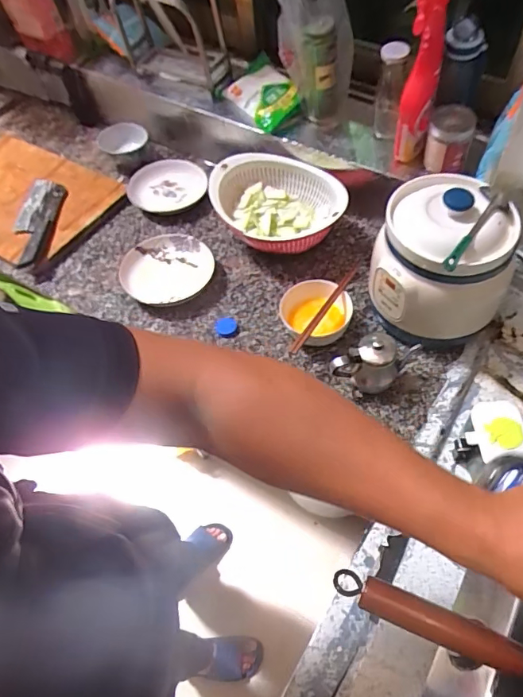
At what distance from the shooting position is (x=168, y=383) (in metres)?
0.296

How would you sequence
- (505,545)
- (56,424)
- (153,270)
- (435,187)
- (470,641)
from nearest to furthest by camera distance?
(505,545), (56,424), (470,641), (435,187), (153,270)

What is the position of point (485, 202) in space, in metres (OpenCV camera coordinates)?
(0.339, -0.216, 0.684)

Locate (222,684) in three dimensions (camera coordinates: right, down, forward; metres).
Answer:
(-0.101, 0.876, 1.121)

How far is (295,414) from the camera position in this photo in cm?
29.2

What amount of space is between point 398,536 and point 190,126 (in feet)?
3.145

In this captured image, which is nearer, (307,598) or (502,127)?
(502,127)

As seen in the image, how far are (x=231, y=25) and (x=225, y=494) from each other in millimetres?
1204

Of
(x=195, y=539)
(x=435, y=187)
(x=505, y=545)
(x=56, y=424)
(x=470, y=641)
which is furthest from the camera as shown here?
(x=195, y=539)

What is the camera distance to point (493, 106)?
0.857m

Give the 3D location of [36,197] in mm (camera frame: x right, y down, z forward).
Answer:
(-451, -299, 1065)

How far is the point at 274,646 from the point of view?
1164mm

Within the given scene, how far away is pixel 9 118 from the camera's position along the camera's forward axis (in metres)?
1.273

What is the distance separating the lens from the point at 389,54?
2.743 ft

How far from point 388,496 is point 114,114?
1191mm

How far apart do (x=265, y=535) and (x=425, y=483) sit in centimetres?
117.2

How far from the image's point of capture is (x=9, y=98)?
1.330 m

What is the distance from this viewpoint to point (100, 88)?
1.180 meters

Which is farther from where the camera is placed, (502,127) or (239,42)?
(239,42)

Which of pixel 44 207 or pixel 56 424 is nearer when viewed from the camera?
pixel 56 424

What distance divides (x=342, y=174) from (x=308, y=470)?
2.674 feet

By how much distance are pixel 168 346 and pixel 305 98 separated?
32.03 inches

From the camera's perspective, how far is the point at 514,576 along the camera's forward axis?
0.248m
